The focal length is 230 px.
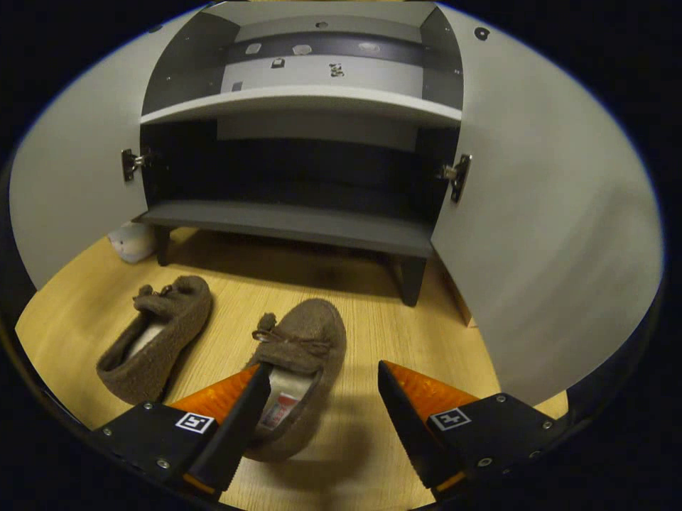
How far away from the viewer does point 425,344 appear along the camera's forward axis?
0.978 ft

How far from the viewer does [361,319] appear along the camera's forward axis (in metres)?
0.325

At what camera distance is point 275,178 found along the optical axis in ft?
1.619

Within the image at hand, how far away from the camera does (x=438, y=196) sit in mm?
331

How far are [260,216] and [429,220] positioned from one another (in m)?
0.277

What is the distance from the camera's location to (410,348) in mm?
289

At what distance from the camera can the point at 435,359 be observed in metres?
0.276

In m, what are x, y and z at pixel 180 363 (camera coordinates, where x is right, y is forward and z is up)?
(-0.194, 0.196, -0.152)

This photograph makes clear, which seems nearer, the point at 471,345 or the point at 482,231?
the point at 482,231

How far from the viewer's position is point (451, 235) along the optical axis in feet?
0.815

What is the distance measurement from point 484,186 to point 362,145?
35.1 centimetres

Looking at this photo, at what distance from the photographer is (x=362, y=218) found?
1.123ft

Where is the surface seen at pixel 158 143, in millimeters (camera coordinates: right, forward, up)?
(-324, 261, 239)

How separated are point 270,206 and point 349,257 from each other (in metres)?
0.192

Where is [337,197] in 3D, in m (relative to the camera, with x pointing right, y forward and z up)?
(-0.006, 0.412, 0.123)

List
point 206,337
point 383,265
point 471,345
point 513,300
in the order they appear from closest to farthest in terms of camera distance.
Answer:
point 513,300 → point 206,337 → point 471,345 → point 383,265

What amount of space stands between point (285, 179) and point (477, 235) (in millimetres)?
434

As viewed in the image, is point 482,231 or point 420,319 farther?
point 420,319

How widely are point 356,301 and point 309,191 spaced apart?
0.250 m

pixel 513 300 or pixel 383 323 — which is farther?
pixel 383 323

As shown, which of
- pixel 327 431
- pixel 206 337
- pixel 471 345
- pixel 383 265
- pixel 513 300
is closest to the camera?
pixel 513 300

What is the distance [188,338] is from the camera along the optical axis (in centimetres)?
20.5

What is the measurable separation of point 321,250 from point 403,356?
0.277m
